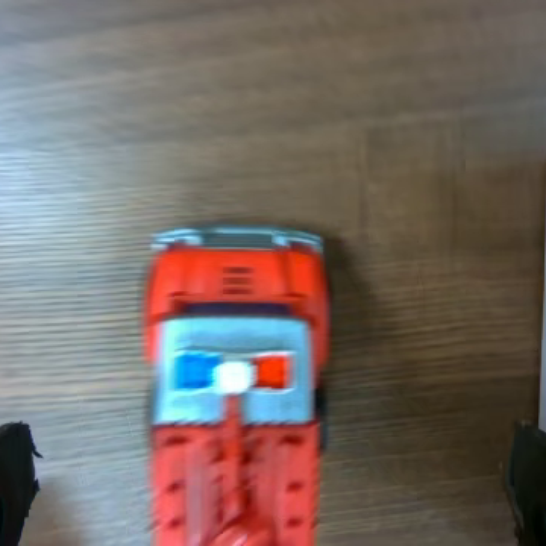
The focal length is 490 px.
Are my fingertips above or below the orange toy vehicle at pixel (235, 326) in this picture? below
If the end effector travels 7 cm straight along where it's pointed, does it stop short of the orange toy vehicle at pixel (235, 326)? nope
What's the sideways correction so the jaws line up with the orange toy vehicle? 0.9 cm left
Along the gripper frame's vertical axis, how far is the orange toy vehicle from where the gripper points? 0.3 cm up
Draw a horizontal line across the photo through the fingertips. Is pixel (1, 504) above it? nope
